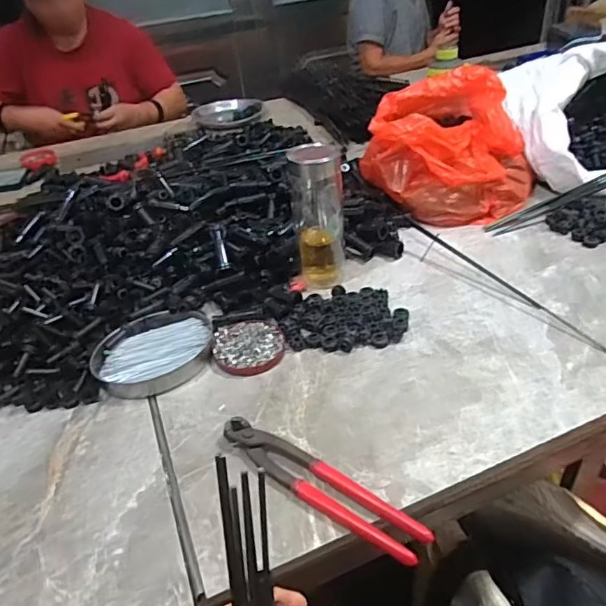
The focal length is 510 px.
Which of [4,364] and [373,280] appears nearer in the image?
[4,364]

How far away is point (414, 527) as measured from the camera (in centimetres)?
39.4

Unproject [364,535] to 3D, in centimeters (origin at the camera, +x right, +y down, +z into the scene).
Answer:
(4.8, 18.0, 40.0)

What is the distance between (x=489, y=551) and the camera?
1.977ft

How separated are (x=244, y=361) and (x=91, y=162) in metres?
0.725

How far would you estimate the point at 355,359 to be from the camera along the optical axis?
56.4cm

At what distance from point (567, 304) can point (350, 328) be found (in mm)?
259

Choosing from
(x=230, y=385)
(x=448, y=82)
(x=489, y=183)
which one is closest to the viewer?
(x=230, y=385)

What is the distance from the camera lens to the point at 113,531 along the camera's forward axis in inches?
16.77

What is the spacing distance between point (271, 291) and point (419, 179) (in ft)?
0.987

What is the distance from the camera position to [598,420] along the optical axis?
1.586ft

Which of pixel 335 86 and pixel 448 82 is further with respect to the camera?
pixel 335 86

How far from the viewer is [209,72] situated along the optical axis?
1963 mm

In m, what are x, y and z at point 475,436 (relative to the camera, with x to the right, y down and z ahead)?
(0.156, 0.121, 0.466)

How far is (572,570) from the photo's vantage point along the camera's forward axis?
1.746ft

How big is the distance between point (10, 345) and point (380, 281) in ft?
1.480

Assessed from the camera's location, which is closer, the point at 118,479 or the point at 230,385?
the point at 118,479

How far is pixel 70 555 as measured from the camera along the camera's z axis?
41.2cm

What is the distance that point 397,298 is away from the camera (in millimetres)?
645

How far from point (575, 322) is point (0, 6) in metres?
1.875

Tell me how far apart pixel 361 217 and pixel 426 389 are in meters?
0.309

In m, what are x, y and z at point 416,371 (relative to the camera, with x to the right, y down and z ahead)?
(0.119, 0.072, 0.542)

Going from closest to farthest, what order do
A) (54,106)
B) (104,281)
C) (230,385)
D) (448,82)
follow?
(230,385)
(104,281)
(448,82)
(54,106)
